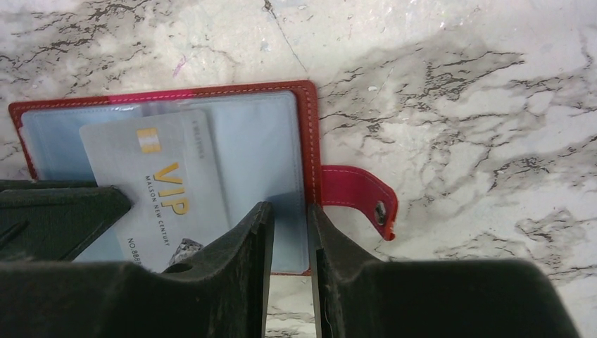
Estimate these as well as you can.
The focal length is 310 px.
1. I want to know how far the point at (296, 154) is from the camera. Measure in mm.
Roughly 144 millimetres.
2. Along the viewing direction, how far away is the point at (404, 20), in mm?
Roughly 127 millimetres.
3. Report the depth value at the point at (67, 112). Measure in mm.
Roughly 149 millimetres.
4. What is the true 3D distance from the point at (200, 94) to the point at (404, 20), in mm?
Roughly 96 millimetres.
5. Along the viewing direction, how far away is the point at (267, 215), in mm?
Roughly 128 millimetres.
6. How far back from the lens is the point at (552, 54), in mm?
Roughly 125 millimetres.
